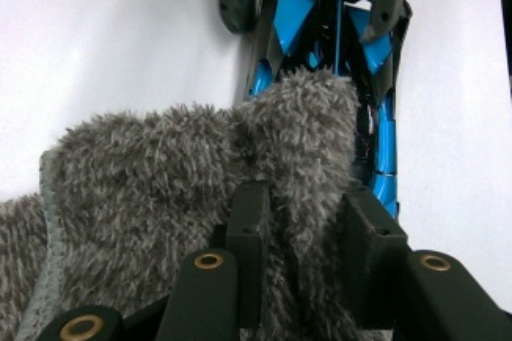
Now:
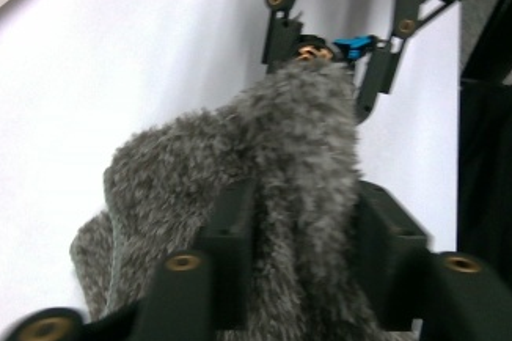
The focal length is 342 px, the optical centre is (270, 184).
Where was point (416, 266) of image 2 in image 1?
on the gripper
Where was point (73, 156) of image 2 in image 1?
[58, 102]
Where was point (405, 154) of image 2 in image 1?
[460, 126]
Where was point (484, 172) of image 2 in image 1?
hidden
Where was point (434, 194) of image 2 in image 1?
[494, 170]
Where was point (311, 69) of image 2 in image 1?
moved
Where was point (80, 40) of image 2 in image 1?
out of view
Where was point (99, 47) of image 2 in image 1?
out of view
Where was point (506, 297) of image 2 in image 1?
on the gripper
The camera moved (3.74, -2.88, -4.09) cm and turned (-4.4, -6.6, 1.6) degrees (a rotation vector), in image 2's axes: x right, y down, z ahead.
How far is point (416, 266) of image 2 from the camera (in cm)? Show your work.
Match in image 1: it moves with the camera, so can't triangulate
Depth ≈ 7.4 cm
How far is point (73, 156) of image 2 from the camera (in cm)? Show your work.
Match in image 1: (58, 102)
Lens distortion: small
With the camera's turn undone = (58, 102) rotated by (4.4, 6.6, -1.6) degrees = (103, 85)
Disparity in y = 85 - 156 = -71 px
Pixels from centre = 85 - 184 = -99 px
Depth = (focal length × move down - pixels from centre × move ahead) / disparity = (342 × (-2.88) - (-99) × (-4.09)) / (-71) = (-984.96 - 404.91) / (-71) = -1389.87 / (-71) = 19.6 cm
